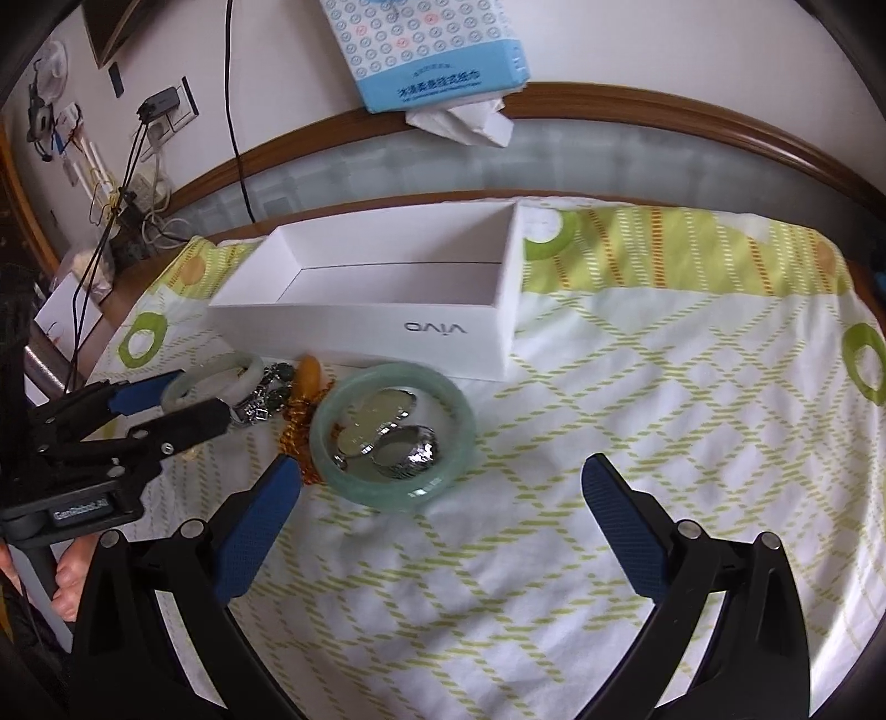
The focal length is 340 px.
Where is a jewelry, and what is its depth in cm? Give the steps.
Position in the image: (404, 451)
Endpoints: (373, 462), (437, 441)
Span in pixels = sqrt((437 - 373)**2 + (462 - 441)**2) = 67 px
Real span ~ 2.7 cm
Distance from the camera = focal length * real span / span in pixels = 340 * 2.7 / 67 = 13.7 cm
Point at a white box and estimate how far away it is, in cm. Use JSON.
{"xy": [420, 283], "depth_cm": 21.7}
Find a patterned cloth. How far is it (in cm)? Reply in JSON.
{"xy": [712, 351], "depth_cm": 14.1}
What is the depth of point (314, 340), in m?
0.172
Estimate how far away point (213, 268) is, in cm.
30.5
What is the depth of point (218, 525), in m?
0.065
